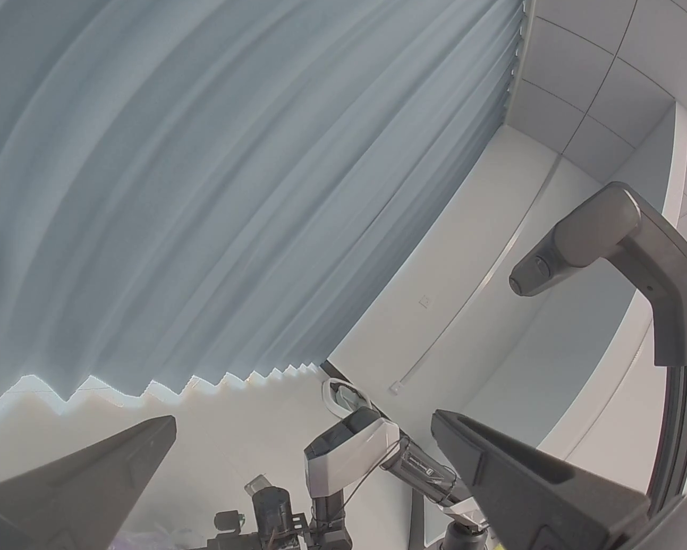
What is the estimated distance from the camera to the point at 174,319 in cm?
60.7

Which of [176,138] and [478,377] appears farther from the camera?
[478,377]

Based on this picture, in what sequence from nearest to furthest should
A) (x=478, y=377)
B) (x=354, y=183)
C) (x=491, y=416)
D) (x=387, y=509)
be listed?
(x=354, y=183), (x=387, y=509), (x=491, y=416), (x=478, y=377)

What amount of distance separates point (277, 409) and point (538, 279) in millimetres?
1285

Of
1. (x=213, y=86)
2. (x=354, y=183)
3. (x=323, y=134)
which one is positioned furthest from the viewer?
(x=354, y=183)

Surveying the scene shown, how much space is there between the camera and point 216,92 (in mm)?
399

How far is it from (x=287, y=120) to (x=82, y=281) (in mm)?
549

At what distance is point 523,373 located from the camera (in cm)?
155.1

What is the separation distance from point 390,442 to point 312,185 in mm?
623

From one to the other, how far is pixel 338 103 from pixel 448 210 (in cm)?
167.7

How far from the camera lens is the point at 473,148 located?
5.670 ft

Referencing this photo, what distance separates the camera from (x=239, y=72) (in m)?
0.40

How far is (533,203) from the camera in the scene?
74.97 inches

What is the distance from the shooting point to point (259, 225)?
63.8cm

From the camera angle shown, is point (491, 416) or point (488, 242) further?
point (488, 242)

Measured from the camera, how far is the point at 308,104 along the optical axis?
0.56 meters

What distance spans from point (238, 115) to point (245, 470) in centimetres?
99.0

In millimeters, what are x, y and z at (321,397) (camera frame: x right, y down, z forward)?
(-129, 786, 1676)

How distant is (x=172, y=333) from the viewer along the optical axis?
0.63m

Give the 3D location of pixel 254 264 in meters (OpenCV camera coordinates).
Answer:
(-0.247, -0.031, 0.738)

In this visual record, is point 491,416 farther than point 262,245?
Yes

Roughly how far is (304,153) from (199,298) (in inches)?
17.55

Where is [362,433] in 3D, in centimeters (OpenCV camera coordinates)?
(2.9, 20.4, 32.7)
